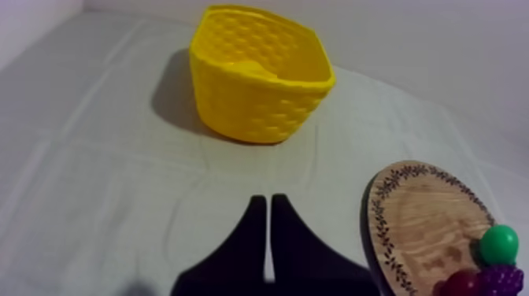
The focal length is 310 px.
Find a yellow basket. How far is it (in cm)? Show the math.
Location: (245, 101)
Edges: (189, 51), (319, 101)
Span in the image = sqrt((319 - 189)**2 + (101 - 51)**2) = 139 px
Physical span ~ 17.4 cm
Distance from the camera = focal length * physical span / span in the image = 310 * 17.4 / 139 = 38.8 cm
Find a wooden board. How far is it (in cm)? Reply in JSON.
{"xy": [430, 219], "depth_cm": 41.2}
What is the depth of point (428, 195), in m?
0.444
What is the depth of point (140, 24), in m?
0.598
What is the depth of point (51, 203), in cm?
26.9
